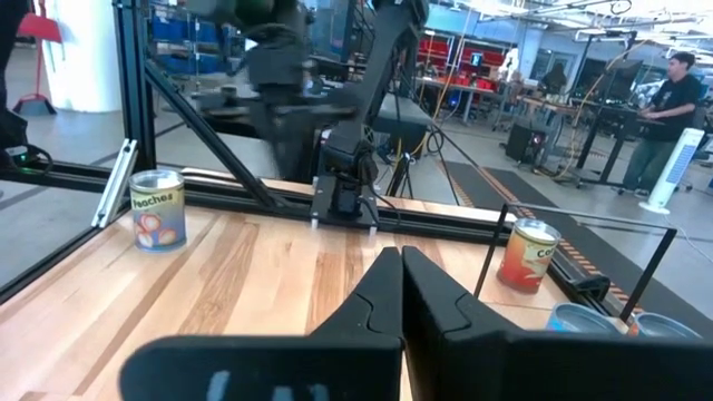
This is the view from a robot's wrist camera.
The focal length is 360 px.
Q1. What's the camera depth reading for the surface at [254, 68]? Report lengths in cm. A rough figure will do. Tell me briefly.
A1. Looks like 38 centimetres.

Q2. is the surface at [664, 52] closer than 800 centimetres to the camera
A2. yes

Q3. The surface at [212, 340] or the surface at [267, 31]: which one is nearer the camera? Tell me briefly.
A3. The surface at [212, 340] is in front.

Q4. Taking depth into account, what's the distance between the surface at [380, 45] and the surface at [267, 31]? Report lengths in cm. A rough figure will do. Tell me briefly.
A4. roughly 27 centimetres

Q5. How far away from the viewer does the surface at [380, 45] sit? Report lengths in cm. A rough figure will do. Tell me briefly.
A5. It's about 61 centimetres away.

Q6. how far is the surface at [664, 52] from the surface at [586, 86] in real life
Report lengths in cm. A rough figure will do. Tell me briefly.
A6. About 72 centimetres.

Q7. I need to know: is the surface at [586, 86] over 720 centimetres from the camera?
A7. no

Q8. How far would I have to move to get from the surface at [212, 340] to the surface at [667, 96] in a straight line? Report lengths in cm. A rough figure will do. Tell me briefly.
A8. Estimated: 482 centimetres.

